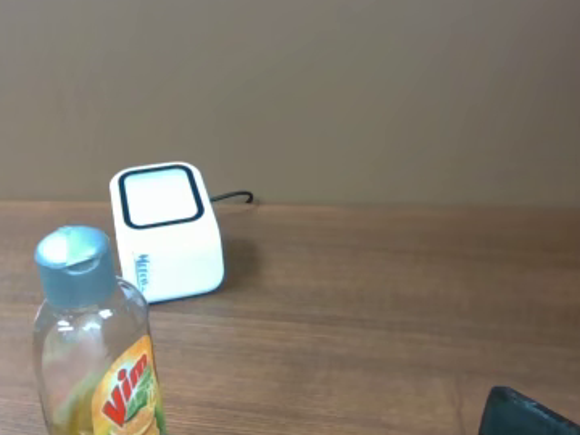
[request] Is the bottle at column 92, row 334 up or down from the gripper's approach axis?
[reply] Down.
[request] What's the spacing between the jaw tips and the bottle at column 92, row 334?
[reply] ~14.7 cm.
